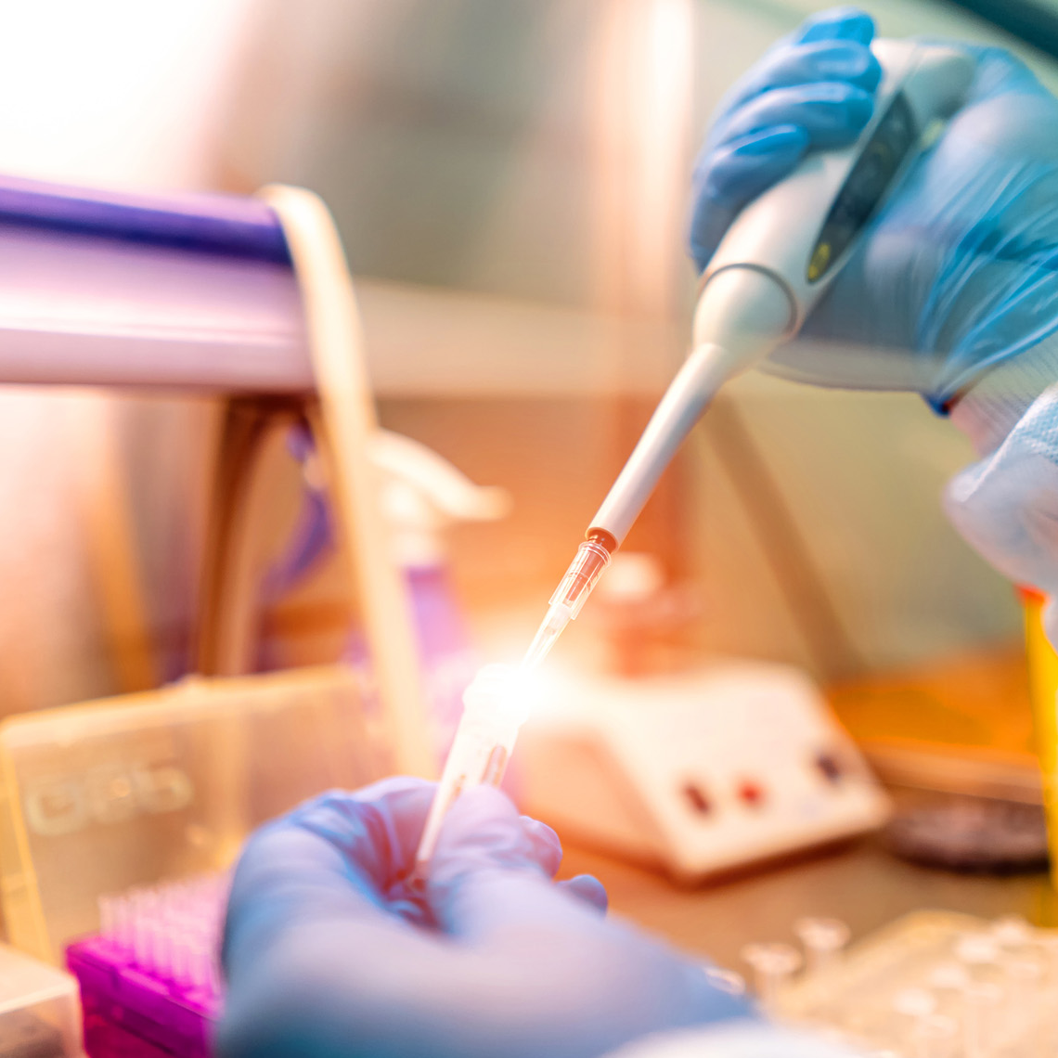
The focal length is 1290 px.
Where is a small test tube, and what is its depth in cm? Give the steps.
Pixel: (477, 748)
Endpoints: (415, 880), (515, 669)
Size in pixels = sqrt((515 - 415)**2 + (880 - 669)**2) = 233 px
True size ~ 4.7 cm
Distance from the camera = focal length * true size / size in pixels = 1290 * 4.7 / 233 = 26.0 cm
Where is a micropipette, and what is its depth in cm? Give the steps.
Pixel: (729, 341)
Endpoints: (415, 876), (930, 47)
Size in pixels = sqrt((930 - 415)**2 + (876 - 47)**2) = 976 px
True size ~ 21.9 cm
Distance from the camera = focal length * true size / size in pixels = 1290 * 21.9 / 976 = 28.9 cm
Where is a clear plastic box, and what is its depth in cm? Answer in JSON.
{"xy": [156, 786], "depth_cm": 39.7}
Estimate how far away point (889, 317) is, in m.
0.316
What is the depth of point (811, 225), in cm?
29.3
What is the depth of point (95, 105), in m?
0.423
